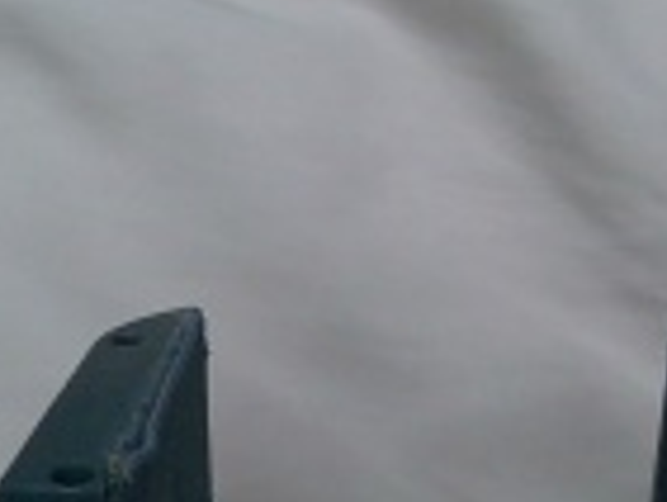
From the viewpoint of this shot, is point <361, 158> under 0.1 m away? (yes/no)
No
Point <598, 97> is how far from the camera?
0.179 m
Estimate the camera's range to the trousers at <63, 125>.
0.174 m
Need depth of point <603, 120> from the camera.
0.176 m
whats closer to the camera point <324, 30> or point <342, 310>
Point <342, 310>
